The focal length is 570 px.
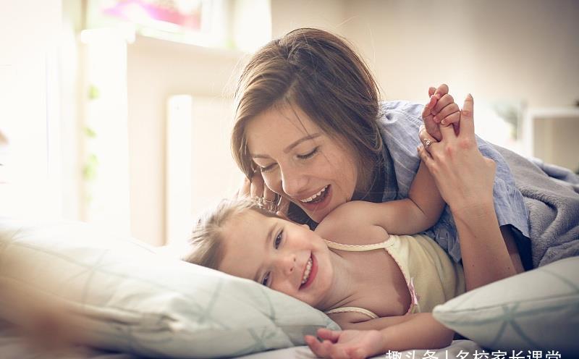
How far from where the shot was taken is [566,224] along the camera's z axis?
1075mm

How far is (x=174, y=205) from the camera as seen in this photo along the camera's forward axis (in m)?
2.52

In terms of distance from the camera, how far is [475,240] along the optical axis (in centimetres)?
95

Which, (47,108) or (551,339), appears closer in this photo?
(551,339)

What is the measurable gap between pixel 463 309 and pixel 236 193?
2.47 ft

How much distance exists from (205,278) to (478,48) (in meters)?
3.23

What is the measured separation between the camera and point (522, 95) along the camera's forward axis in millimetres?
3477

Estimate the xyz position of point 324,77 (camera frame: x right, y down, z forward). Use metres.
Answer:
(0.07, -0.19, 1.08)

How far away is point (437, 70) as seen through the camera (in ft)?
11.9

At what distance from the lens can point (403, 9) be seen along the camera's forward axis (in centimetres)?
369

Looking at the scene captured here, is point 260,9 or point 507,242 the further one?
point 260,9

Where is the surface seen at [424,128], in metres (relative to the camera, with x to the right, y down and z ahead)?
(0.25, -0.10, 1.06)

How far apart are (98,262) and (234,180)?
76.0 inches

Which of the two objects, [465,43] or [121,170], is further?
[465,43]

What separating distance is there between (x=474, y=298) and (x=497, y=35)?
10.4 ft

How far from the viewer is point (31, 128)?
2.00 meters

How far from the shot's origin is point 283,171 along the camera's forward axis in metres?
1.04

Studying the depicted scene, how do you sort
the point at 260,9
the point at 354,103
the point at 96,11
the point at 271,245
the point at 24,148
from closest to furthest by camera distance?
1. the point at 271,245
2. the point at 354,103
3. the point at 24,148
4. the point at 96,11
5. the point at 260,9

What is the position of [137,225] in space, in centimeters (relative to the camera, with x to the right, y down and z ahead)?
(-65, 20, 243)

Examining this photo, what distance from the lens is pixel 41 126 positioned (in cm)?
204

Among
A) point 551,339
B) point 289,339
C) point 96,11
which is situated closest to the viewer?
point 551,339

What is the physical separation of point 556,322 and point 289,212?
681mm

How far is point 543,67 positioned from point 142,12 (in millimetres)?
2358
